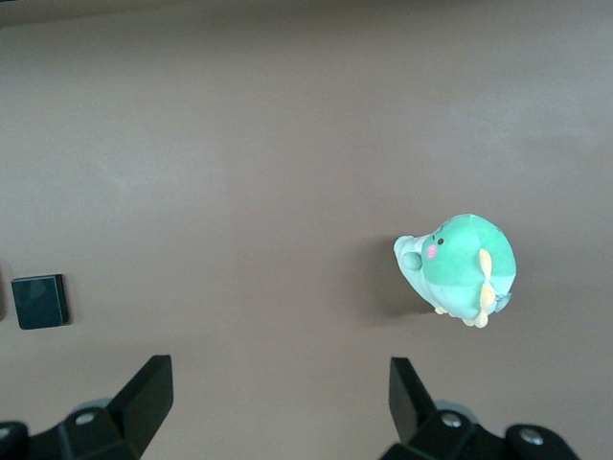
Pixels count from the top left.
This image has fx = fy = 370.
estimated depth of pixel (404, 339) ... 60.0 cm
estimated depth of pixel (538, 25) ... 55.8 cm
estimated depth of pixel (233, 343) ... 60.7 cm
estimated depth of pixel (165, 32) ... 57.0 cm
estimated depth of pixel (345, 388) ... 60.9 cm
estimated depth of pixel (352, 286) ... 59.5 cm
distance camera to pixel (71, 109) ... 58.3 cm
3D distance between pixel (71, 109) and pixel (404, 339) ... 64.8 cm
